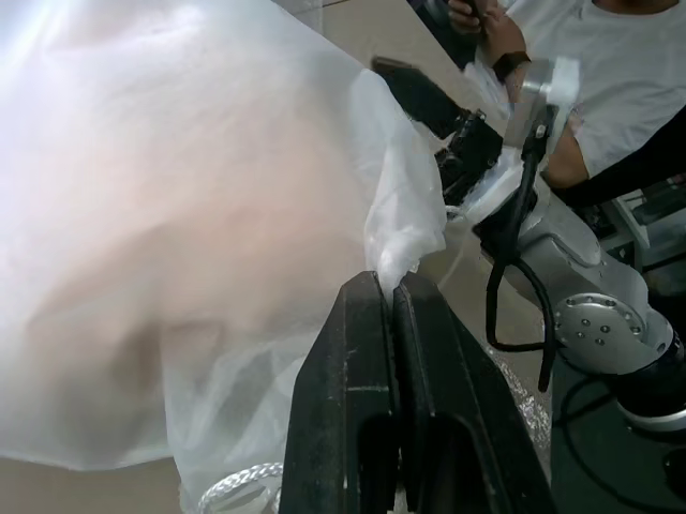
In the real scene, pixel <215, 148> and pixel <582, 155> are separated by 90.7 centimetres, point to point.
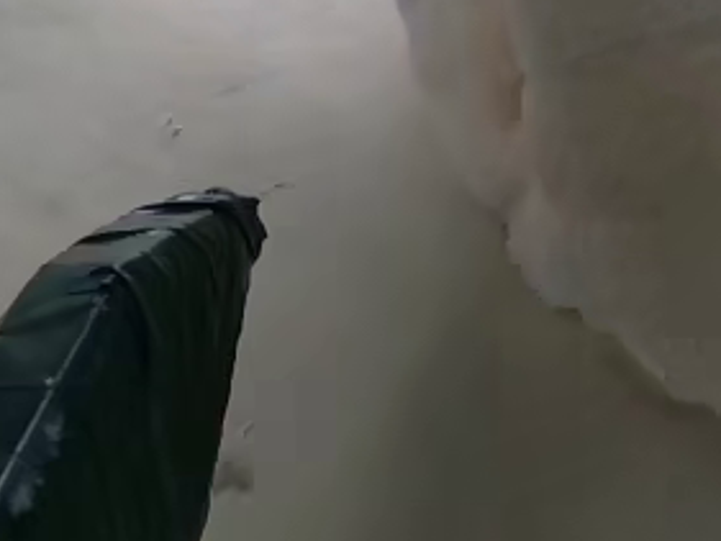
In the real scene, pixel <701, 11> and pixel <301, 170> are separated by 7.5 centimetres, point to point.
